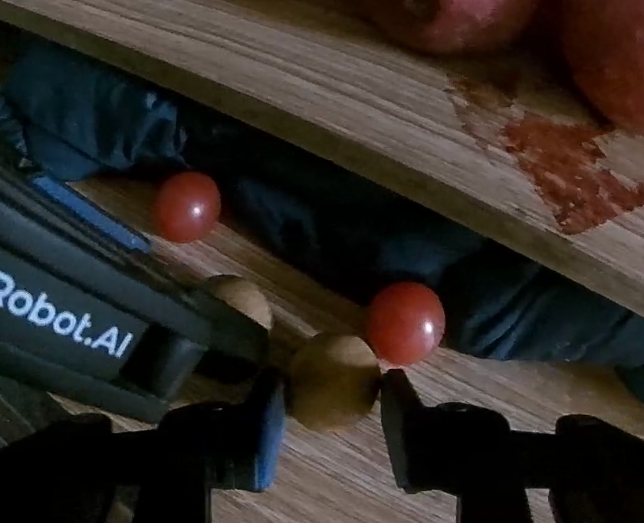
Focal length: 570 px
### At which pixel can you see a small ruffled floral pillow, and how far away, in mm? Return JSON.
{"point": null, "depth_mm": null}

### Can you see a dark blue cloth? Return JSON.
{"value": true}

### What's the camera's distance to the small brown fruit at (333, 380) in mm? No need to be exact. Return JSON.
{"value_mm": 142}

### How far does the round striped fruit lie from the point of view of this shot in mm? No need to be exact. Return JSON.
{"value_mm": null}

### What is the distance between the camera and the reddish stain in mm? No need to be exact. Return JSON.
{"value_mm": 141}

